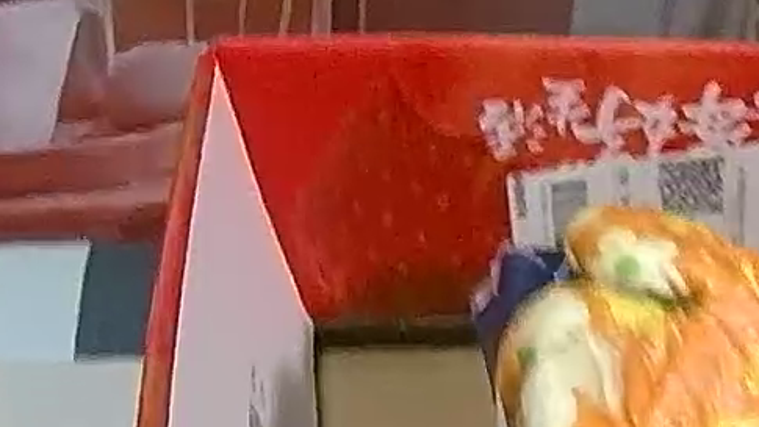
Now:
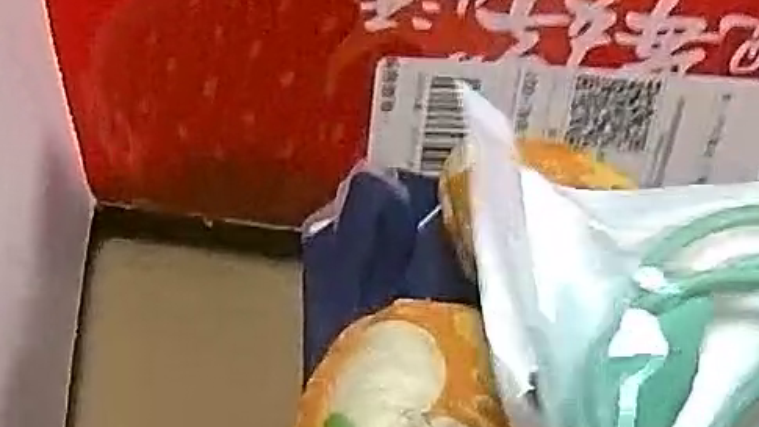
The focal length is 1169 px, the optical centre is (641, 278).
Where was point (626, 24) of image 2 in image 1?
[685, 115]
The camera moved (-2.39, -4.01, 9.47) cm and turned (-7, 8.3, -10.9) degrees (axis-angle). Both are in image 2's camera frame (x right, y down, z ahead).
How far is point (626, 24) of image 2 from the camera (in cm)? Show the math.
In image 1: (685, 115)
Lens distortion: small
With the camera's turn undone = (685, 115) rotated by (7, -8.3, 10.9) degrees = (560, -39)
Shift in x = 560 - 626 = -66 px
Pixels from centre = 560 - 641 = -81 px
Depth = (focal length · move right - pixels from centre · move ahead) / shift = (1169 · (-2.39) - (-81) · 9.47) / (-66) = (-2793.91 - (-767.07)) / (-66) = -2026.84 / (-66) = 30.7 cm
